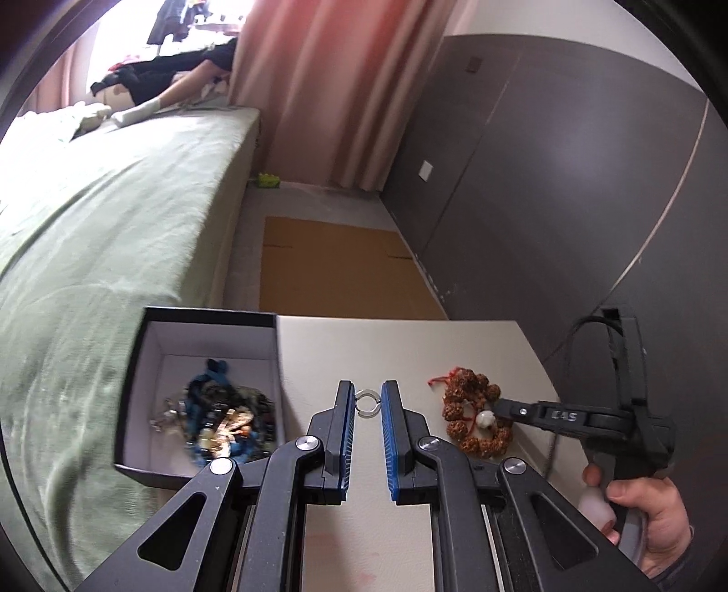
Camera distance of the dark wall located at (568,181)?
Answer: Approx. 0.549 metres
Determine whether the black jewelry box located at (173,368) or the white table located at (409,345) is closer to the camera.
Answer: The black jewelry box
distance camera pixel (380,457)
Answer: Approx. 0.198 metres
